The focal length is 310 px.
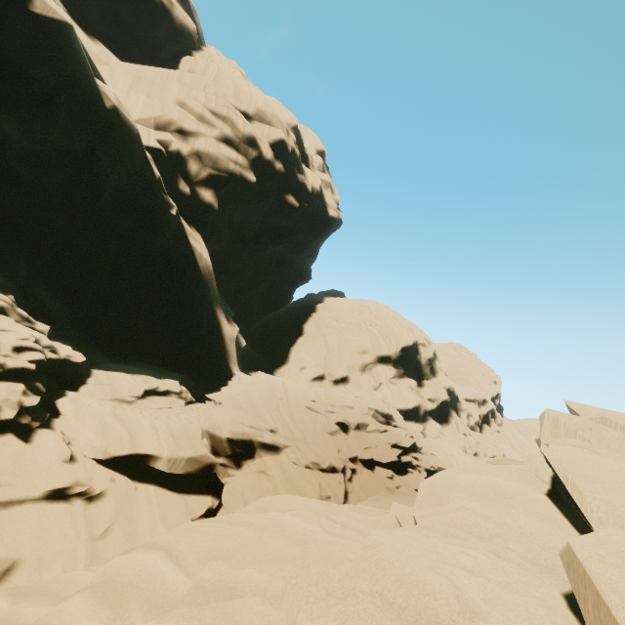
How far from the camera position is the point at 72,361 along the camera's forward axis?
12.3m

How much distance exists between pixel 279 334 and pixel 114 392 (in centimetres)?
1815

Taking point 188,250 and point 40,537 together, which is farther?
point 188,250

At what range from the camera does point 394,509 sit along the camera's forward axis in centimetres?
541

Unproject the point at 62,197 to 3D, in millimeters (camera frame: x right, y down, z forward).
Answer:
(-12355, -5660, 15414)

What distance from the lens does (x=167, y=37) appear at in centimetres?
3284

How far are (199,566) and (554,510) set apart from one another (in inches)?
158

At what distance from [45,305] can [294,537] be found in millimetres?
15322

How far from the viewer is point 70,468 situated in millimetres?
8617

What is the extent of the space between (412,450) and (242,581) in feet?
61.6

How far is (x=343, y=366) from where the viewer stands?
26703 millimetres

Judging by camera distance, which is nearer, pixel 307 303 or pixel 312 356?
pixel 312 356

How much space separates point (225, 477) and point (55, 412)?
20.3ft

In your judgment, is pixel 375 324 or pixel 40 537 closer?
pixel 40 537

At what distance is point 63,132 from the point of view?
47.6 feet

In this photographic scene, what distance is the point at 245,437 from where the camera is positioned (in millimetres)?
12219

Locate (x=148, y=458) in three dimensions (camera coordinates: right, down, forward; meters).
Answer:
(-5.39, 4.81, 10.30)

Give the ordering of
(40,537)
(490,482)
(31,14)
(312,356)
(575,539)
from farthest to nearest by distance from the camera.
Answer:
(312,356), (31,14), (40,537), (490,482), (575,539)

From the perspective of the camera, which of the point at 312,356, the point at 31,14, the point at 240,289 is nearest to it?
the point at 31,14

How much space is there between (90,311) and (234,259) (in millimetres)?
14100

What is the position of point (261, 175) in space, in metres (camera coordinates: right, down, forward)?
(-4.56, -12.20, 27.80)

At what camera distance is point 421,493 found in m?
3.50

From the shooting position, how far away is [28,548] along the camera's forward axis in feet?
22.8
